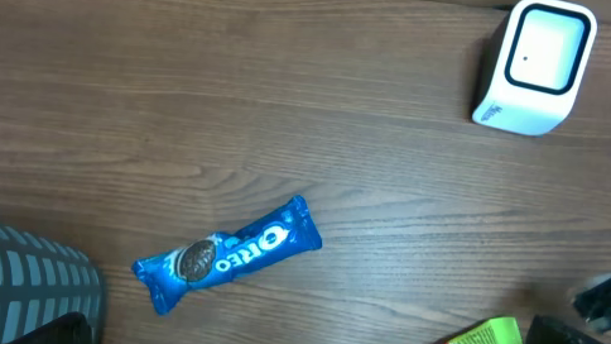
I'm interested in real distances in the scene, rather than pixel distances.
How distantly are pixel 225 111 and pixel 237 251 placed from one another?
0.169 meters

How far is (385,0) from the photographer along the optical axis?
52.8 centimetres

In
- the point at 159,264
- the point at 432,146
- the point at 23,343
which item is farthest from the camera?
the point at 432,146

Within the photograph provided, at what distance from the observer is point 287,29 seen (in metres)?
0.517

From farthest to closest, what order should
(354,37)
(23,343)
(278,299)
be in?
1. (354,37)
2. (278,299)
3. (23,343)

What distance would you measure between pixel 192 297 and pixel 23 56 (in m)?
0.363

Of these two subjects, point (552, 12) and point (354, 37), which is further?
point (354, 37)

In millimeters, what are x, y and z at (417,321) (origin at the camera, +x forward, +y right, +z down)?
(436, 121, 162)

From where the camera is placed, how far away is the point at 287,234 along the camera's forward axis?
0.424 metres

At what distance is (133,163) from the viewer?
1.552ft

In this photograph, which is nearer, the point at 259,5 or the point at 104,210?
the point at 104,210

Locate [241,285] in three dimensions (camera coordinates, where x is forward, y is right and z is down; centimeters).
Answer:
(44.2, -7.0, 12.4)

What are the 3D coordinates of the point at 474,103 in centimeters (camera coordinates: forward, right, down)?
(49.5, 20.1, -8.2)

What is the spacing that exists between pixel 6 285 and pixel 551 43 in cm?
52.0

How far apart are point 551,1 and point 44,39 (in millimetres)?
580

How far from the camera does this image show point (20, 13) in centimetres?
51.8

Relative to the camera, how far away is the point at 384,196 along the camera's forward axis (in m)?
0.467

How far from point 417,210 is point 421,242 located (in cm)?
3.6

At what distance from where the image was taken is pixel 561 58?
0.429 m

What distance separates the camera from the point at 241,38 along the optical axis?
51.3 centimetres

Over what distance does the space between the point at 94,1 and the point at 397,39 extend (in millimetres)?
384

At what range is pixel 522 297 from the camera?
44.3cm

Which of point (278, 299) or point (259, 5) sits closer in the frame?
point (278, 299)
